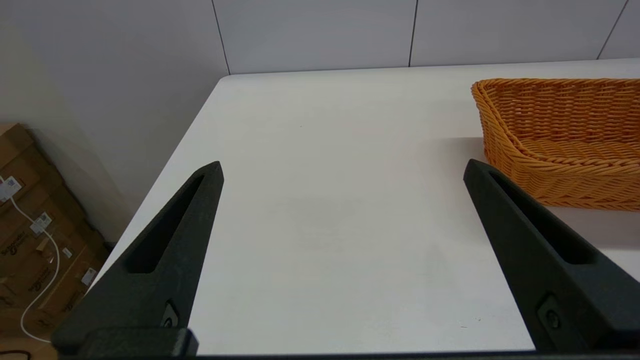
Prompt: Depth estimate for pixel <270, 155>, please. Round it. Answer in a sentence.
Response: It's about 47 cm away.

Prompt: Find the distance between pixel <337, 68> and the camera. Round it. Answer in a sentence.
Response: It's 69 cm away.

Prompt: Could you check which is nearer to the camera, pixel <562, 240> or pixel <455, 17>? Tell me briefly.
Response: Closer: pixel <562, 240>

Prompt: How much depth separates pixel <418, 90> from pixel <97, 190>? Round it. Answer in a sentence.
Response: Pixel <97, 190> sits 29 cm further back.

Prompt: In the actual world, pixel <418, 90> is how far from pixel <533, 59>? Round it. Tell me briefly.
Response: 31 cm or so.

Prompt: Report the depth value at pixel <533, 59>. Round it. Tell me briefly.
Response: 70 cm.

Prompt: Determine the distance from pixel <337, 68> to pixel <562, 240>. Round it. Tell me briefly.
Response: roughly 66 cm

